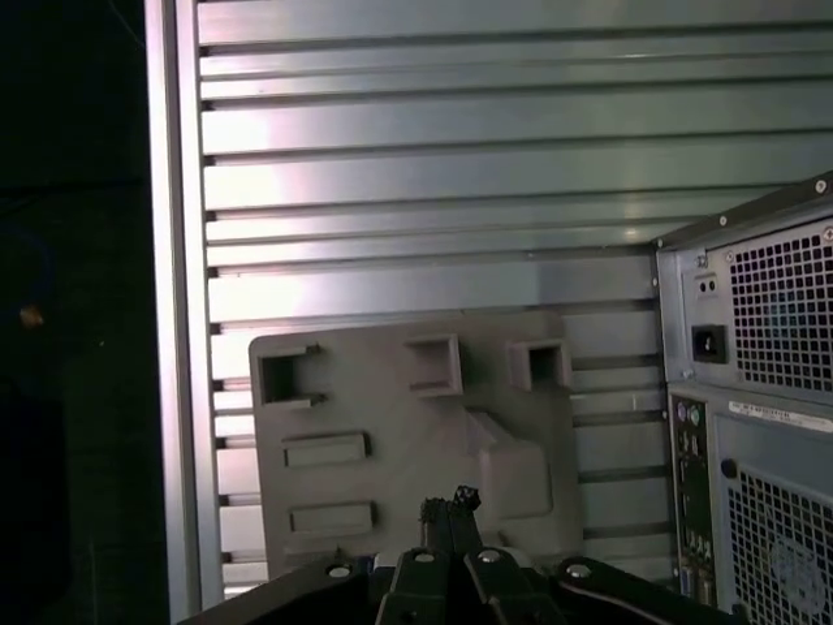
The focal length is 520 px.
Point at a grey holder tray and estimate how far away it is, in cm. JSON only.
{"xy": [392, 436], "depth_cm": 35.2}
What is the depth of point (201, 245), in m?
0.361
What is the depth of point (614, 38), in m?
0.370
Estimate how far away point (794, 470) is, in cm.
24.0
